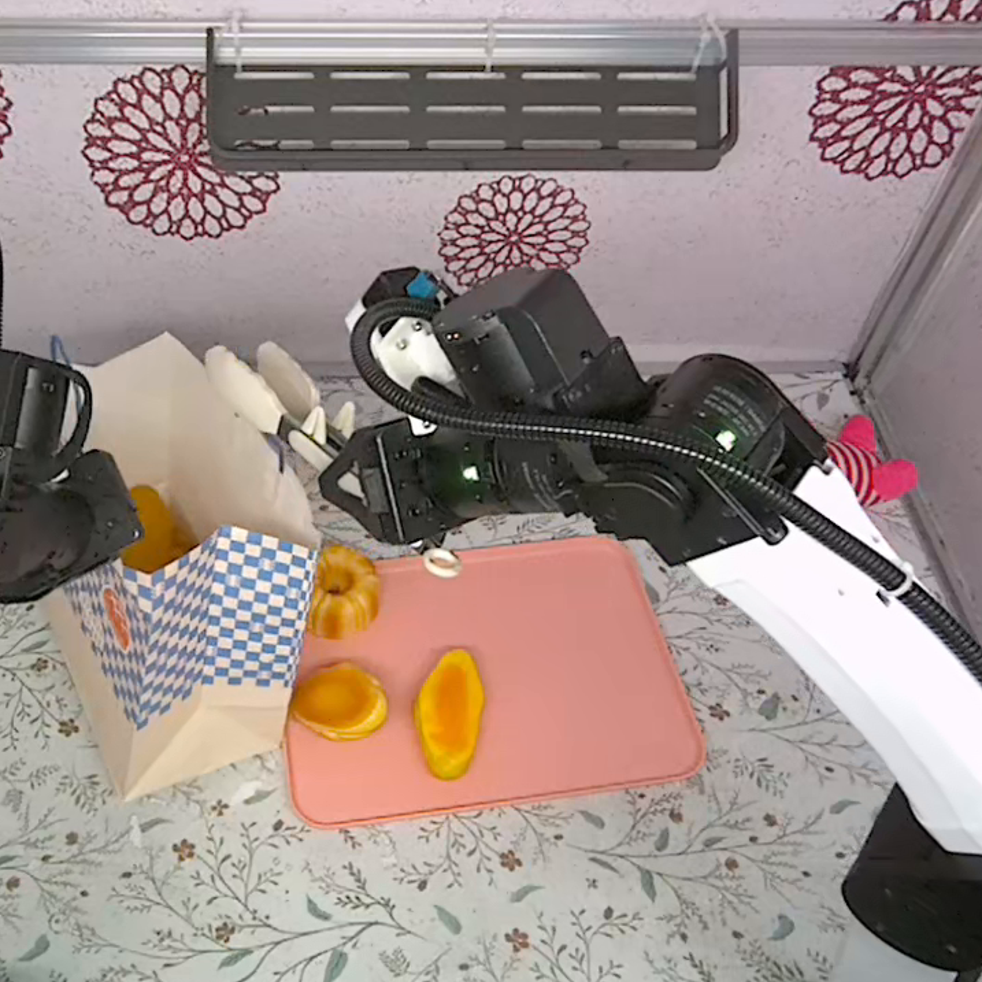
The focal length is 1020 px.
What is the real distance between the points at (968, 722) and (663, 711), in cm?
54.2
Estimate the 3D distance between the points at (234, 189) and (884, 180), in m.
0.696
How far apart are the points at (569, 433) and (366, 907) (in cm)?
54.7
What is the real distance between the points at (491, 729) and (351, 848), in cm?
16.7
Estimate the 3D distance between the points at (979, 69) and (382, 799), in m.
0.904
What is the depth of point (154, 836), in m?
0.886
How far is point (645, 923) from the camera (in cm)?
83.7
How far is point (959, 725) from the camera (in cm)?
42.6
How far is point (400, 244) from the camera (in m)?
1.149
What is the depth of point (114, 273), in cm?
118.2
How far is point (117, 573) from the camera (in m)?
0.706
